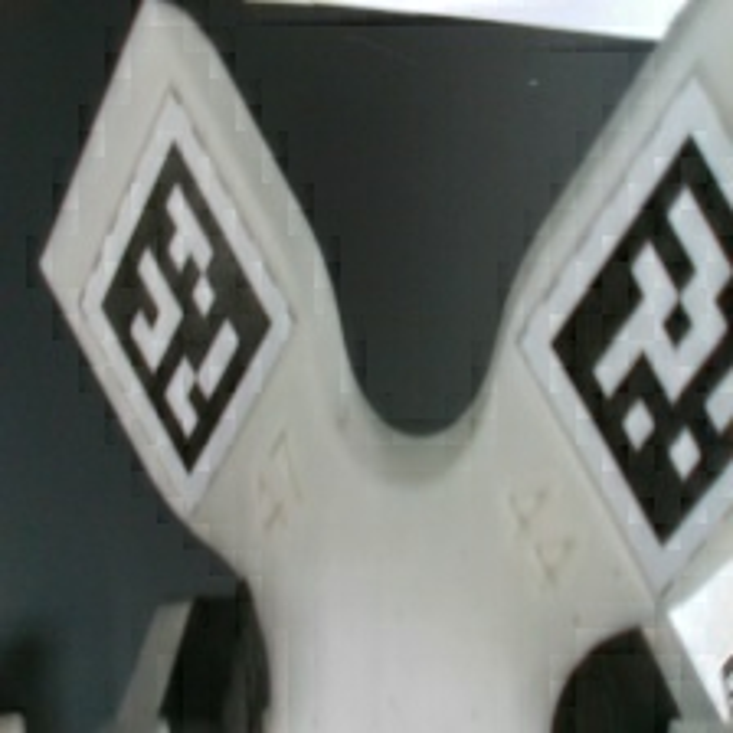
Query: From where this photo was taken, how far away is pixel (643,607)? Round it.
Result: Pixel (643,607) lies at roughly 7 cm from the camera.
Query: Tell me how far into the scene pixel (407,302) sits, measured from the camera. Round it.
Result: Looking through the camera, pixel (407,302) is about 20 cm away.
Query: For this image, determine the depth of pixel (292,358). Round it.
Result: The picture puts pixel (292,358) at a depth of 7 cm.
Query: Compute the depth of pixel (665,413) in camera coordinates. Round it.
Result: The estimated depth of pixel (665,413) from the camera is 6 cm.
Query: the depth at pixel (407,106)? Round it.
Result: The scene depth at pixel (407,106) is 19 cm.
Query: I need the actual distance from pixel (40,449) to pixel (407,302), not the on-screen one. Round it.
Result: The vector from pixel (40,449) to pixel (407,302) has a length of 13 cm.
